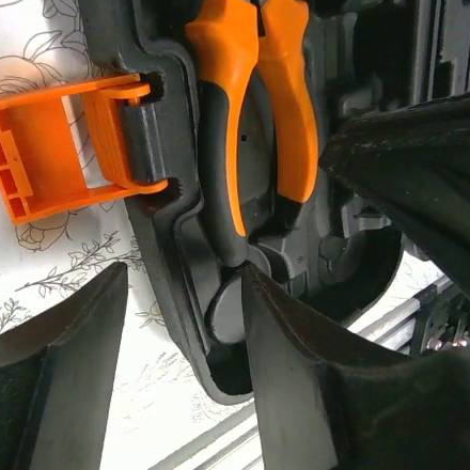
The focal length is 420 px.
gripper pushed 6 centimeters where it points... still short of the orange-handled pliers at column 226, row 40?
No.

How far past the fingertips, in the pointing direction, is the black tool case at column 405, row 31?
Around 4 inches to go.

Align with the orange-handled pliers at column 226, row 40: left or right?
From what I can see, right.

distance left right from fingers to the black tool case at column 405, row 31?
4 inches to the right, approximately.

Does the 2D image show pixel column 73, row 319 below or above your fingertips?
Pixel column 73, row 319 appears below the fingertips in the 2D image.

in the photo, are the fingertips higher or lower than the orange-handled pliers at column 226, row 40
In the photo, the fingertips appear lower than the orange-handled pliers at column 226, row 40.

